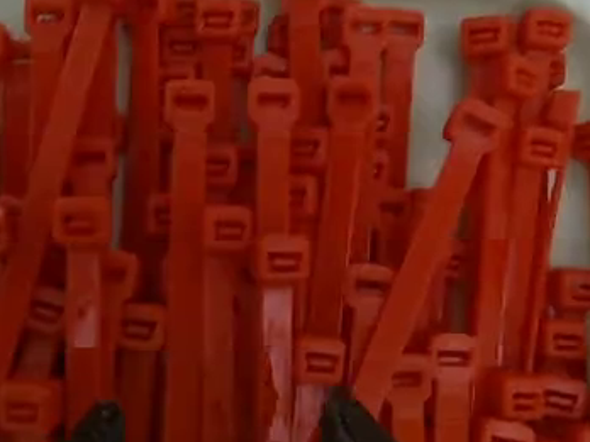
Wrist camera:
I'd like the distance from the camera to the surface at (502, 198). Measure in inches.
5.4

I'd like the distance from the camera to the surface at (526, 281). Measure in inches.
5.4

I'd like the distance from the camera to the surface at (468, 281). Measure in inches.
5.3

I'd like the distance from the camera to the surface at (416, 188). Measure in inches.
5.4

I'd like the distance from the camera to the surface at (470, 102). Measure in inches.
5.0

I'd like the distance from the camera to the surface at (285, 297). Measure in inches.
4.6

